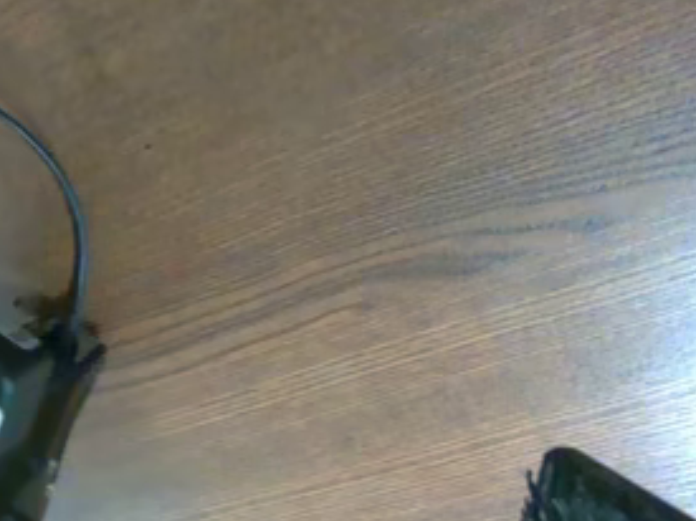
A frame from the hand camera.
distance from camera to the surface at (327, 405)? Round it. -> 0.37 m
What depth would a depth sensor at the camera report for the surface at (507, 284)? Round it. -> 0.34 m
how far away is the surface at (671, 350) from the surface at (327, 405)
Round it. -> 0.14 m
